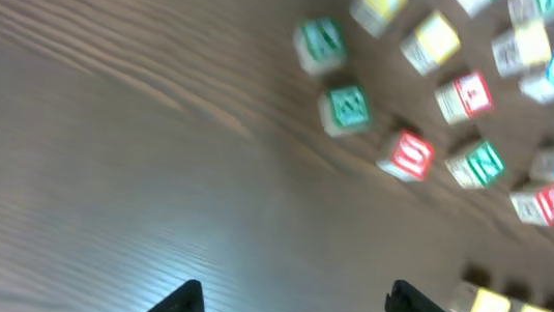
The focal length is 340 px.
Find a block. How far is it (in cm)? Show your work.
Pixel: (432, 44)
Edges: (417, 28), (445, 60)
Apparent span = sqrt((445 - 417)^2 + (60 - 28)^2) = 43 px
Real span ≈ 3.6 cm
Depth = focal length * real span / apparent span = 340 * 3.6 / 43 = 28.5 cm
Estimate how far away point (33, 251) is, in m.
0.265
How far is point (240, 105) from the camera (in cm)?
29.2
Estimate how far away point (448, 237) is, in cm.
31.4
